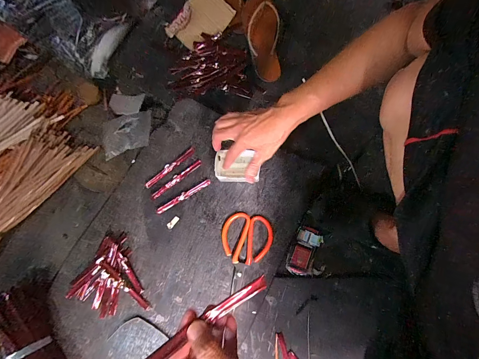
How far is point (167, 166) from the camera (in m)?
0.590
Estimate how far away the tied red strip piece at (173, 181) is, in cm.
59.1
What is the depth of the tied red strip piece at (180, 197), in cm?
58.2
